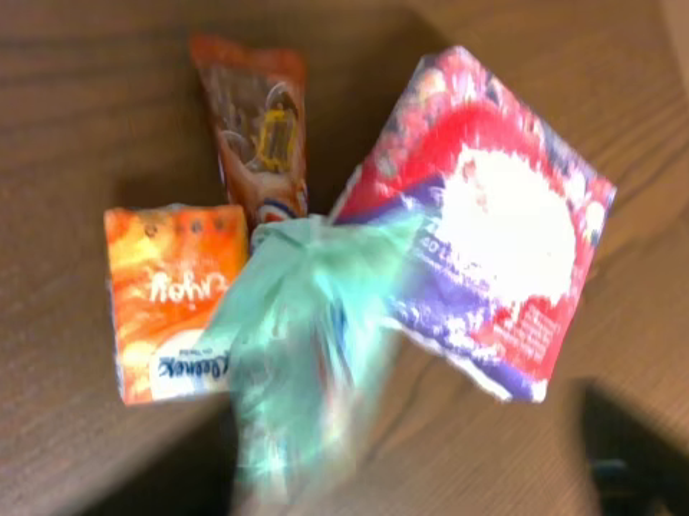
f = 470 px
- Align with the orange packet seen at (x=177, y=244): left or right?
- The orange packet seen at (x=177, y=244)? left.
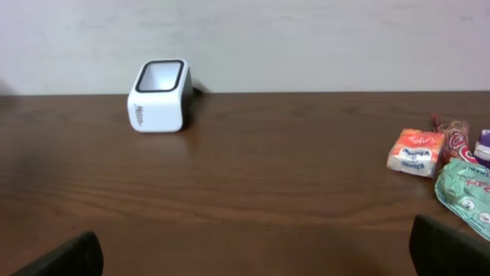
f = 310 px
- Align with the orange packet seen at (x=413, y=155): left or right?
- The orange packet seen at (x=413, y=155)? right.
